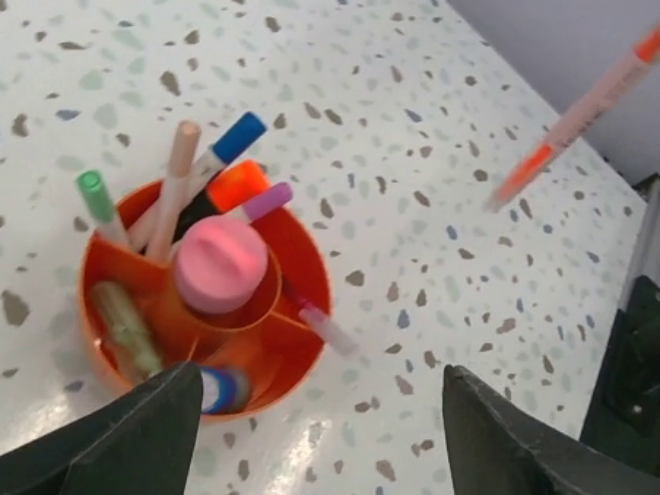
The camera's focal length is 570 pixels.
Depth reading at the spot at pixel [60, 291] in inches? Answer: 15.3 inches
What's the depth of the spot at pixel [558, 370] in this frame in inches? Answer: 22.3 inches
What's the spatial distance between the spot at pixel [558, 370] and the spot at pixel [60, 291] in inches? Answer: 18.2 inches
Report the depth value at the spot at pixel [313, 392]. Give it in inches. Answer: 17.3 inches
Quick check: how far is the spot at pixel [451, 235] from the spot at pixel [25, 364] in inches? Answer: 15.4 inches
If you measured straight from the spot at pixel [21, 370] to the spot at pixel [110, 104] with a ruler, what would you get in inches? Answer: 8.6 inches
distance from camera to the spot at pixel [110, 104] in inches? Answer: 18.2 inches
